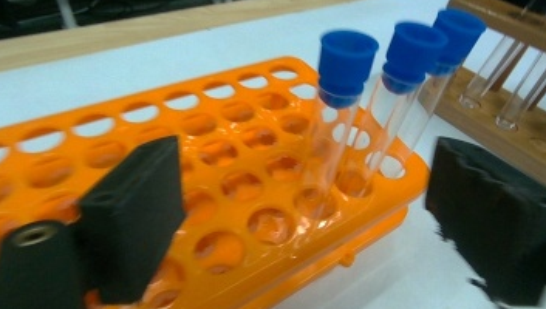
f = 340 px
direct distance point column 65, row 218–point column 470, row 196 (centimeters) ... 13.9
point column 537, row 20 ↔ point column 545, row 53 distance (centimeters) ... 2.2
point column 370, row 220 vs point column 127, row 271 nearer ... point column 127, row 271
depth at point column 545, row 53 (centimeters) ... 21.5
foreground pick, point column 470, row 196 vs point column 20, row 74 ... point column 470, row 196
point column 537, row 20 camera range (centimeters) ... 21.4
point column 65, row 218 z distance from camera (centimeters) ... 13.1
